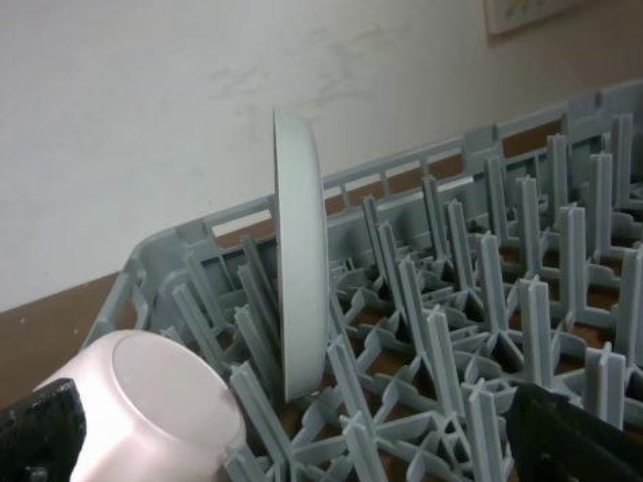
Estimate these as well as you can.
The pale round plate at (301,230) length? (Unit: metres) 0.144
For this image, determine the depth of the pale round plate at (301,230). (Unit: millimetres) 199
